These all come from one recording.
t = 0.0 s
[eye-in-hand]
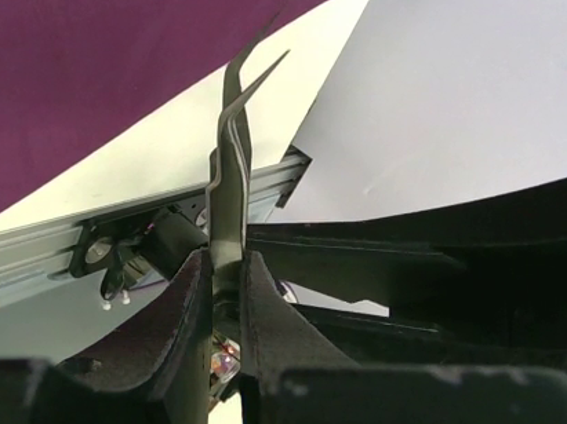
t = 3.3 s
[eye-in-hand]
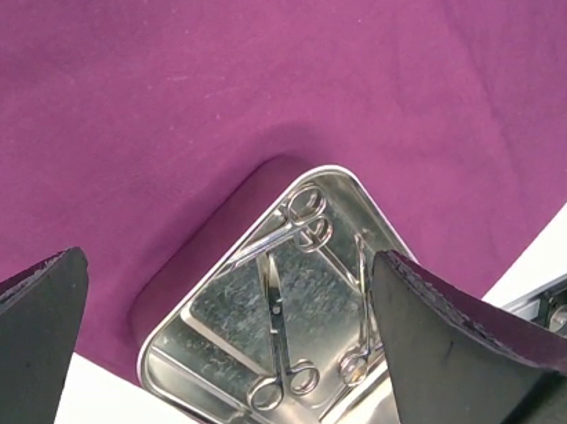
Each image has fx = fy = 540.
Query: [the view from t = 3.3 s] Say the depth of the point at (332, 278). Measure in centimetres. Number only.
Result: 37.9
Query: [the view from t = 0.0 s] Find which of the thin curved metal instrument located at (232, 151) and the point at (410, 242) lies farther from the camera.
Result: point at (410, 242)
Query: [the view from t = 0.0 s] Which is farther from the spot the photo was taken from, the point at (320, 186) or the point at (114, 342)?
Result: point at (320, 186)
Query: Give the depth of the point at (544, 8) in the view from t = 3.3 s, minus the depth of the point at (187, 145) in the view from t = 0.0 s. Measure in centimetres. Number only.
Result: -12.4
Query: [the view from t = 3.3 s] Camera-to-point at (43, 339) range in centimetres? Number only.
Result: 11.5
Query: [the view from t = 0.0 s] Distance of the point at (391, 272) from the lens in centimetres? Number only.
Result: 18.2
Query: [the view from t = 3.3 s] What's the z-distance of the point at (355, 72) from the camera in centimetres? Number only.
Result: 32.4
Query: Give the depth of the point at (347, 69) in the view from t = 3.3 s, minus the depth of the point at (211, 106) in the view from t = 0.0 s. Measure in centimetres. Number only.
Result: -18.7
